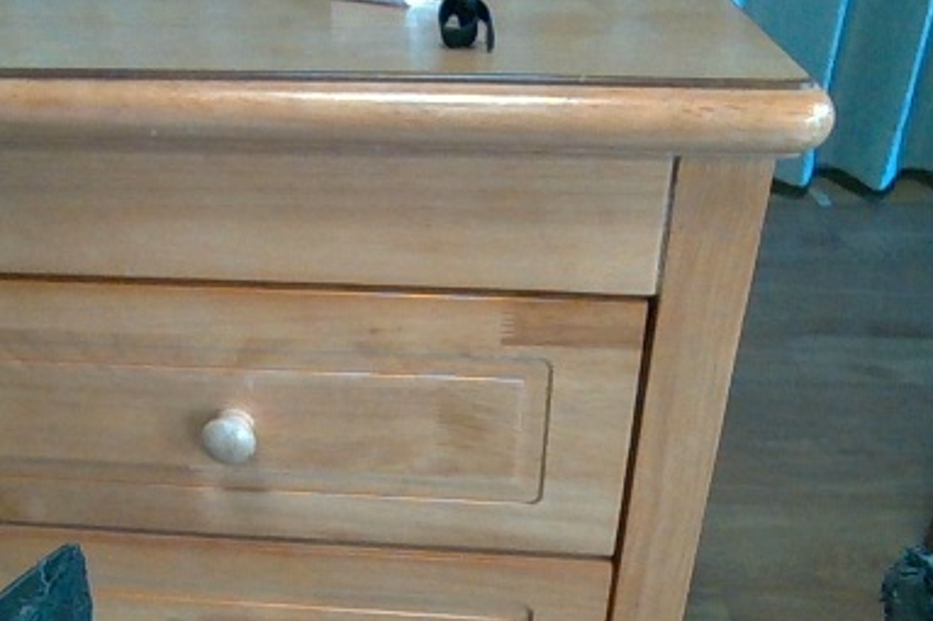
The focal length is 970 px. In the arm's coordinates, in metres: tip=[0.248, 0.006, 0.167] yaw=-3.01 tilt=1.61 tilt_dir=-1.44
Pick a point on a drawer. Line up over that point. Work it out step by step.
Drawer: at (415, 415)
Going straight down, the gripper lands: below the image
Error right in the image: about -0.002 m
Error up in the image: about 0.306 m
Image right, in the arm's axes = (cos(yaw), sin(yaw)) = (cos(-3.01), sin(-3.01)) = (-0.991, -0.131)
Image up, in the arm's axes = (-sin(yaw), cos(yaw)) = (0.131, -0.991)
Move = error right * image right + error up * image up = -0.002 * (-0.991, -0.131) + 0.306 * (0.131, -0.991) = (0.042, -0.303) m
New position = tip + move = (0.248, 0.006) + (0.042, -0.303) = (0.290, -0.297) m
Length of the move = sqrt(0.042^2 + (-0.303)^2) = 0.306 m
Lined up to begin with (within 0.02 m)? 0.306 >= 0.02, so no
